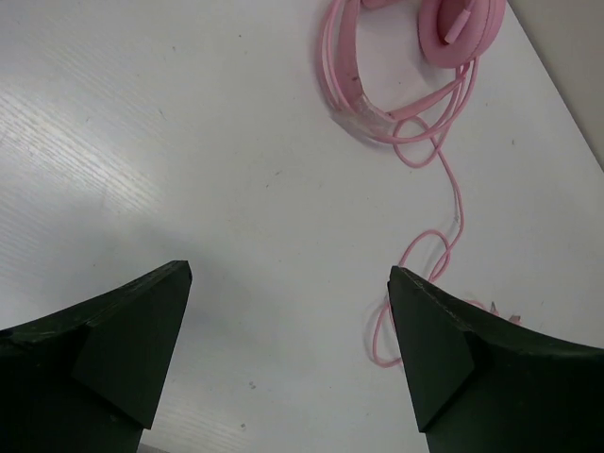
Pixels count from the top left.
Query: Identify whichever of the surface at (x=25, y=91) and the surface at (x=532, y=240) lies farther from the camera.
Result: The surface at (x=532, y=240)
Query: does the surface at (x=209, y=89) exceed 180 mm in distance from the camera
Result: Yes
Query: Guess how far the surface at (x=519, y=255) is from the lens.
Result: About 579 mm
